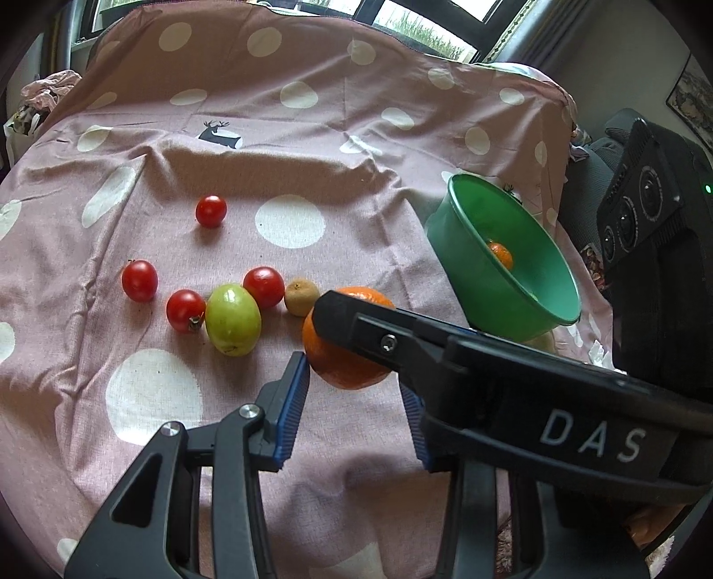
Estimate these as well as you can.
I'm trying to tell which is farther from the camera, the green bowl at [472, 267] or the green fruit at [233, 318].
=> The green bowl.
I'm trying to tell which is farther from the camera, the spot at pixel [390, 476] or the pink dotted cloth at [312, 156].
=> The pink dotted cloth at [312, 156].
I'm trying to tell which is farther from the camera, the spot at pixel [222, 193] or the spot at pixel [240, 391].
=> The spot at pixel [222, 193].
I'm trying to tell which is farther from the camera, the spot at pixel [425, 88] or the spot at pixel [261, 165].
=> The spot at pixel [425, 88].
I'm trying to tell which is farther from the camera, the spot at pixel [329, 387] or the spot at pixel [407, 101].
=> The spot at pixel [407, 101].
